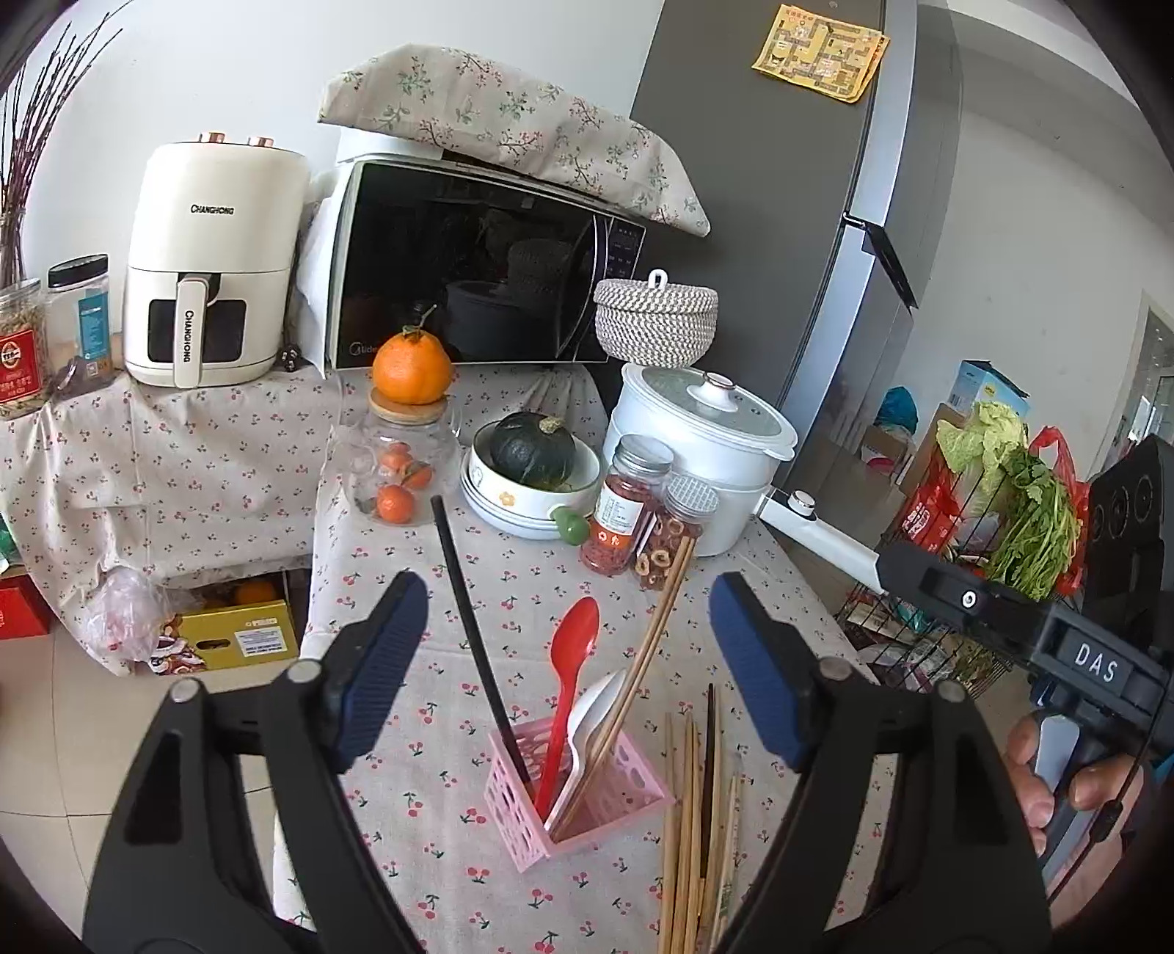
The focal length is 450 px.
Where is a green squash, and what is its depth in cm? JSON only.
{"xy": [531, 469], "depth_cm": 47.8}
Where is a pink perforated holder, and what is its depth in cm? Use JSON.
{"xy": [624, 803], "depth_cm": 25.7}
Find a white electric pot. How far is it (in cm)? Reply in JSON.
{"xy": [697, 455], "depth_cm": 45.8}
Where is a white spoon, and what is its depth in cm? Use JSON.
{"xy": [587, 734], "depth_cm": 20.8}
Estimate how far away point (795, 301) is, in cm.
64.7
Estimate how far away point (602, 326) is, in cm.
57.0
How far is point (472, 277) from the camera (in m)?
0.521
